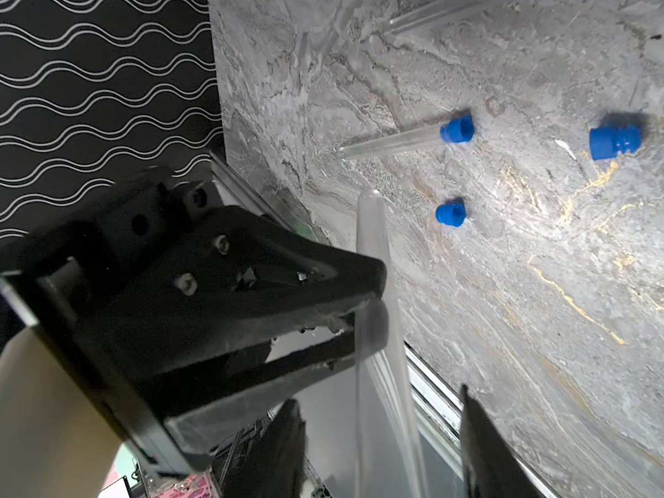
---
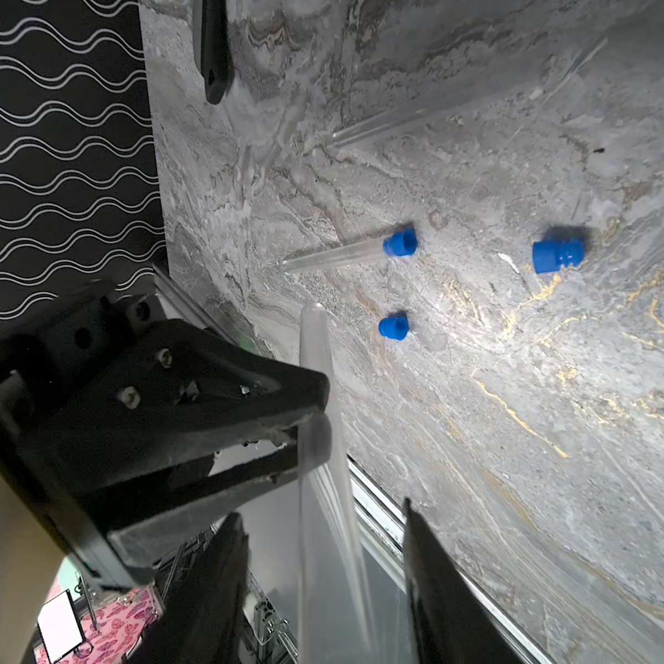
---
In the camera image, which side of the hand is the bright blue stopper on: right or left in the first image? right
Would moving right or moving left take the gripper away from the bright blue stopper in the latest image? left
